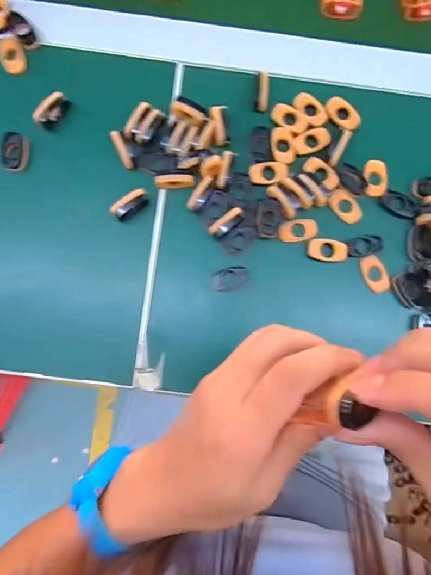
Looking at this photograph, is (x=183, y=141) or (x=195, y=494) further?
(x=183, y=141)

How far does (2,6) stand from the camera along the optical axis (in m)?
0.360

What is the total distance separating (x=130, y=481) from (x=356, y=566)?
0.133 meters

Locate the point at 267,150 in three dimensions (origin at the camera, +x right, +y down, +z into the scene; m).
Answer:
(0.047, -0.122, 0.349)

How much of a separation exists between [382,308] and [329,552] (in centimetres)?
19.9

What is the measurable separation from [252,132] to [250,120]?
0.011m

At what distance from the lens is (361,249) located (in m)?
0.349

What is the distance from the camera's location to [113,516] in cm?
21.5

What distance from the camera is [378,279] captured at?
339 millimetres

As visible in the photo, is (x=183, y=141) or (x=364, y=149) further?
(x=364, y=149)

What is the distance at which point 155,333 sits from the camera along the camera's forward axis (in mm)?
336

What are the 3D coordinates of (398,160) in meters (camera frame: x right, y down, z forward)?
(0.350, -0.242, 0.742)

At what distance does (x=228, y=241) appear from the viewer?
1.113ft

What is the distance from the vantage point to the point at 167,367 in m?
0.332

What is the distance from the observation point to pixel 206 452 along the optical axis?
17.6 cm

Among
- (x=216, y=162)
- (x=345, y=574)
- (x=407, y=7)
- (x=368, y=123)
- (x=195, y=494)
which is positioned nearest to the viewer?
(x=195, y=494)

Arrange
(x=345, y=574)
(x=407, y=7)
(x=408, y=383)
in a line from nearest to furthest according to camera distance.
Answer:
(x=408, y=383) → (x=345, y=574) → (x=407, y=7)

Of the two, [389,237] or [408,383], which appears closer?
[408,383]

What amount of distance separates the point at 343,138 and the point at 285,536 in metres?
0.306

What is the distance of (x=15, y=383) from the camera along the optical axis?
0.900m

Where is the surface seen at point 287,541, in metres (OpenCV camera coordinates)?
(0.041, 0.146, 0.220)

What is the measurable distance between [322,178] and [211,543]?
0.947ft

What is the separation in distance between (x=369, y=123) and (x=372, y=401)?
0.733 metres
